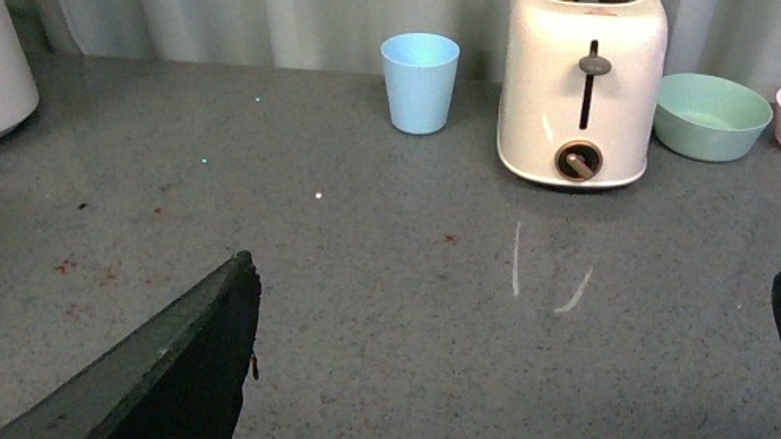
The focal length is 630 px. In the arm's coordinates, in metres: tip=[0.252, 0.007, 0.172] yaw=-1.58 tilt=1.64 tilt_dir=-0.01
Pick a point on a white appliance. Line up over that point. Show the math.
White appliance: at (582, 62)
Spot straight below the gripper: below the image
Gap right in the image ≈ 0.088 m
Gap up in the image ≈ 0.367 m
Image right, in the arm's axes = (cos(yaw), sin(yaw)) = (cos(-1.58), sin(-1.58)) = (-0.009, -1.000)
Image up, in the arm's axes = (-sin(yaw), cos(yaw)) = (1.000, -0.009)
Move = gap right × image right + gap up × image up = 0.088 × (-0.009, -1.000) + 0.367 × (1.000, -0.009) = (0.366, -0.091) m
Target = tip + move = (0.252, 0.007) + (0.366, -0.091) = (0.618, -0.084) m
Length of the move = √(0.366² + (-0.091)²) = 0.377 m
Lined up to begin with (within 0.02 m)? 0.377 ≥ 0.02, so no
